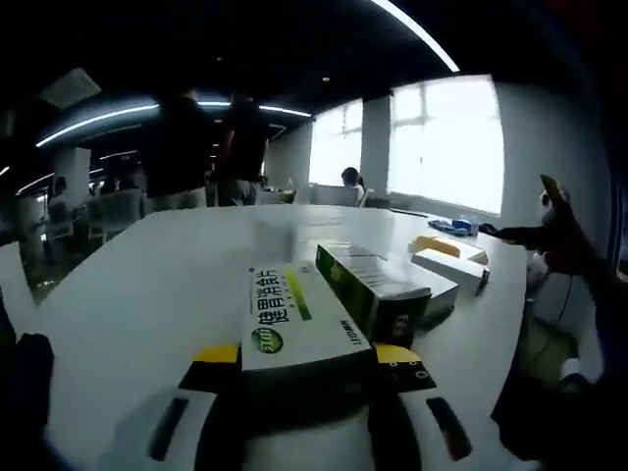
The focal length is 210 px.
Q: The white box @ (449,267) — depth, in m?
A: I'd say 0.262m.
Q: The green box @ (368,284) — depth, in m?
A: I'd say 0.136m.
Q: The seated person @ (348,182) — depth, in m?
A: I'd say 2.233m.
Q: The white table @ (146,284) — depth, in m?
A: I'd say 0.203m.
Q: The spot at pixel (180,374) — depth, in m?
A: I'd say 0.101m.
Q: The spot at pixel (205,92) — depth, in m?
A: I'd say 2.741m.
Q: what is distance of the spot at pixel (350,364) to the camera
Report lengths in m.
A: Depth: 0.087m.
